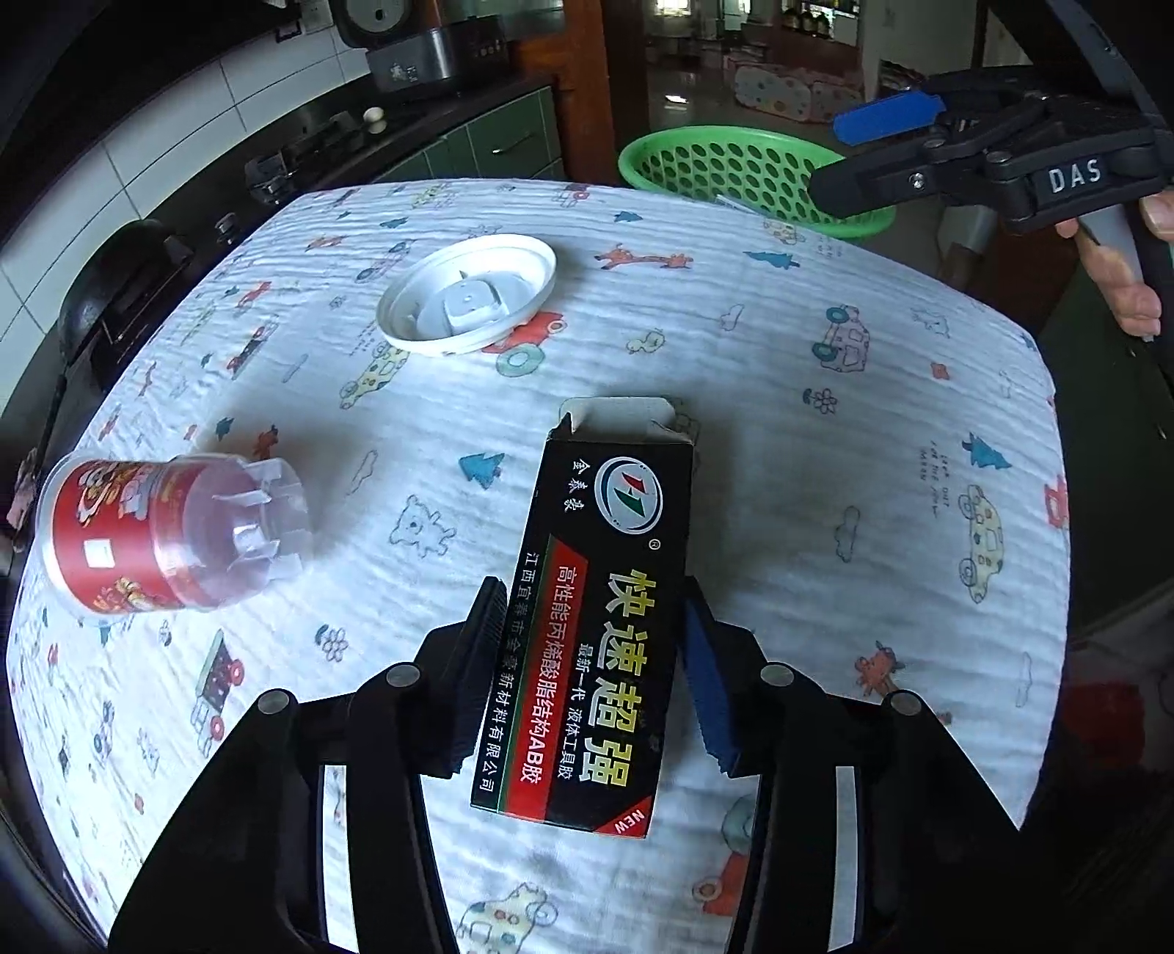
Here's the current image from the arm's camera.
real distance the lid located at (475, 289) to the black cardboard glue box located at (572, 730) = 20.9 centimeters
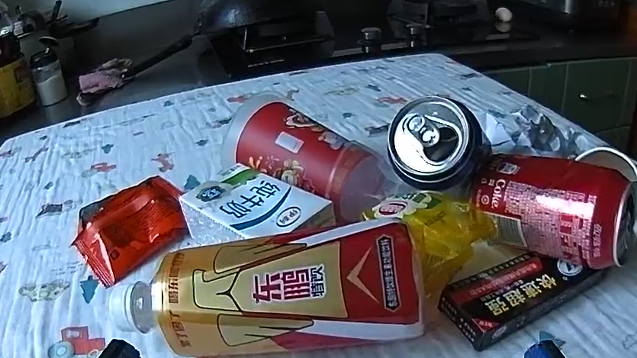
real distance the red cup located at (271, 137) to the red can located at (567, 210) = 23.2 centimeters
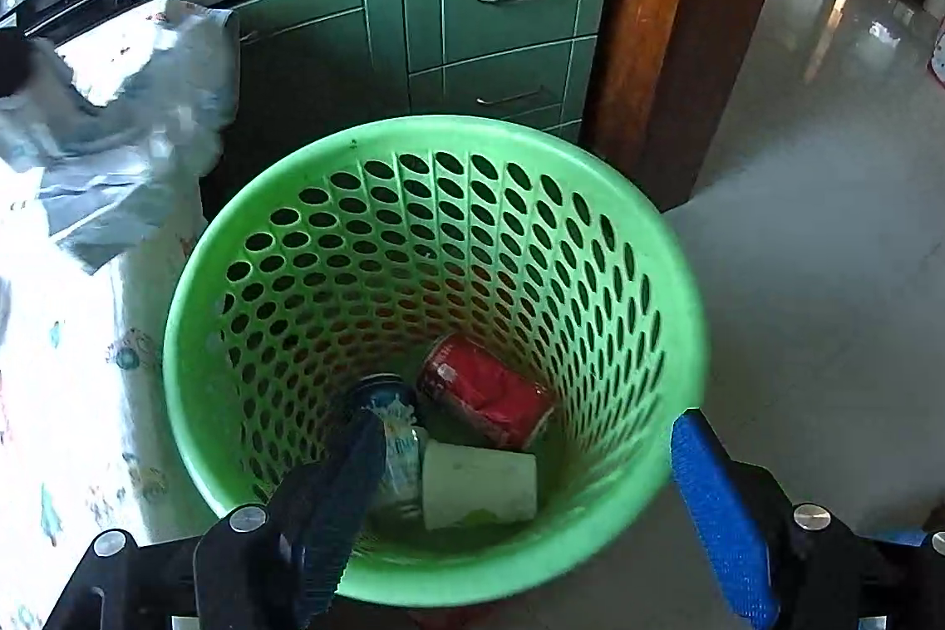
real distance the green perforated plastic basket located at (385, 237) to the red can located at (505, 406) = 16.3 centimeters
